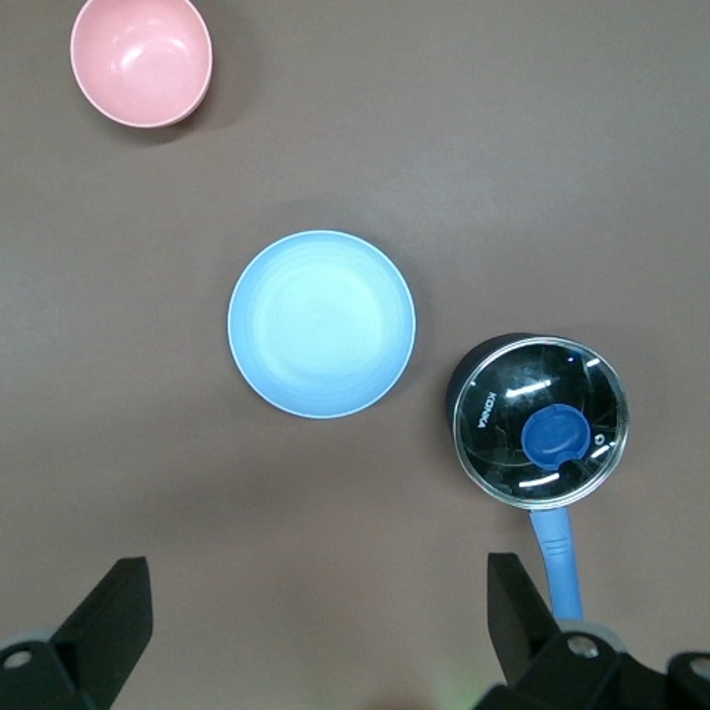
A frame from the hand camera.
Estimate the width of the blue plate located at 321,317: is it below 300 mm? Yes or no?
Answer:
yes
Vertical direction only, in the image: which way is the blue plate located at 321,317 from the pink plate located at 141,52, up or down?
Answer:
down
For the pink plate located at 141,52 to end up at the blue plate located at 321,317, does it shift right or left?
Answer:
right
